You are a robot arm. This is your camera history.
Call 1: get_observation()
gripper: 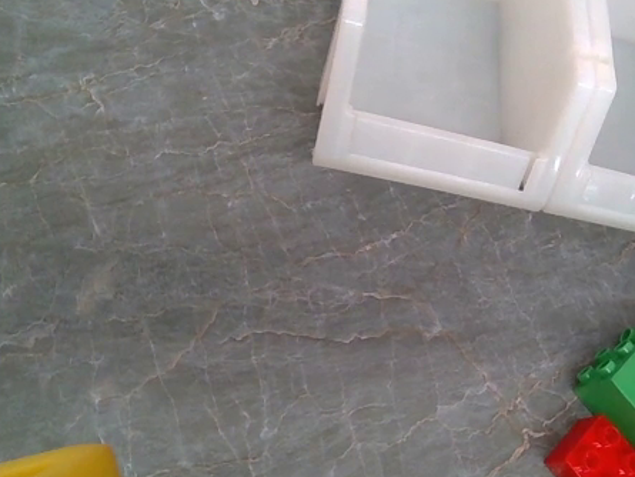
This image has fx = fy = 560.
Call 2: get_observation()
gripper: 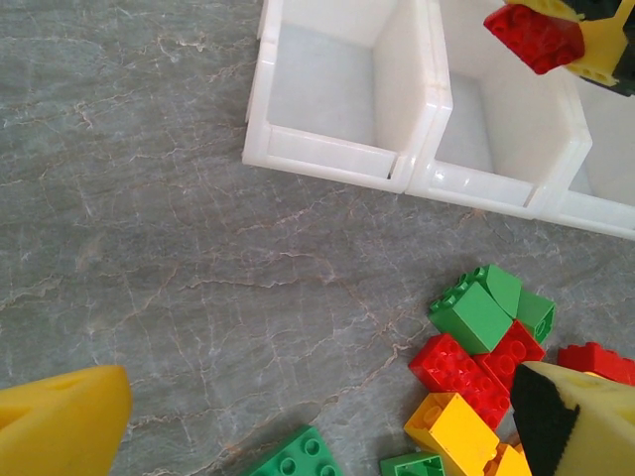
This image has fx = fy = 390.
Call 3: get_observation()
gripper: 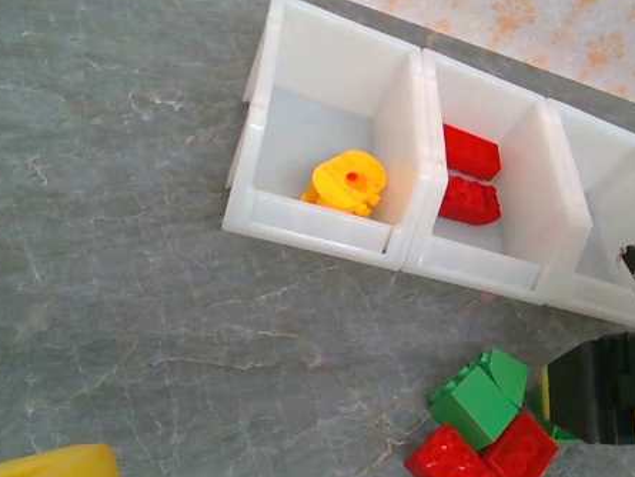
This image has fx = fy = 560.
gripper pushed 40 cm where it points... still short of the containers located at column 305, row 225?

No

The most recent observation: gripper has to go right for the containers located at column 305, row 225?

No

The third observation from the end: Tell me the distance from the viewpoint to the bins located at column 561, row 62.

Looks like 27.7 cm.

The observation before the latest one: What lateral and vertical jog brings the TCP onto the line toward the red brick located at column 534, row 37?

13.9 cm right and 8.0 cm up, then it's aligned.

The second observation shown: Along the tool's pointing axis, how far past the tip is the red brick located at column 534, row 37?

Roughly 21.5 cm.

